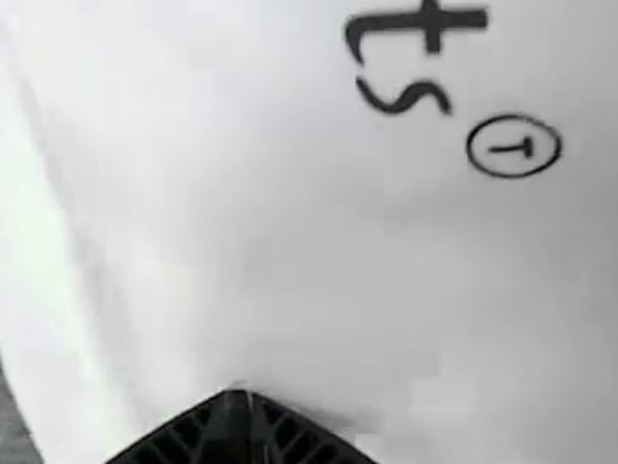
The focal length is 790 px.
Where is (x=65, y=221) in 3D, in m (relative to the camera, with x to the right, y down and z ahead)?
(-0.038, -0.002, 0.125)

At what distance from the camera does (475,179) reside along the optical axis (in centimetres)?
12.3

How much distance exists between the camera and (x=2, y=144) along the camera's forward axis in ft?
0.397

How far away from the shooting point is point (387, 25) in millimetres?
117

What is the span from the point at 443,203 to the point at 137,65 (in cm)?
5.1

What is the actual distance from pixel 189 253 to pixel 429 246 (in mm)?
38

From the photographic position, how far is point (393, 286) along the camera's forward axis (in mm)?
129

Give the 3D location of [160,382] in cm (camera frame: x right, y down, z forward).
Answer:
(-2.5, 2.6, 13.3)

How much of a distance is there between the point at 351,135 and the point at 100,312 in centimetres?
5.0

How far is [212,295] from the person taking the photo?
129 millimetres

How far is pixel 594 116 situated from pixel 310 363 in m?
0.058

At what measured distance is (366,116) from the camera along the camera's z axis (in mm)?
121

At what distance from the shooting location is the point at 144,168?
0.403 ft

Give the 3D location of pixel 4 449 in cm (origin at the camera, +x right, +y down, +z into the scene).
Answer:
(-5.4, 3.8, 13.6)

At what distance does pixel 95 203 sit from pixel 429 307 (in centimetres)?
5.6

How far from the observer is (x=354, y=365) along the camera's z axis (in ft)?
0.436

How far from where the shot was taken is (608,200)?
0.408 feet
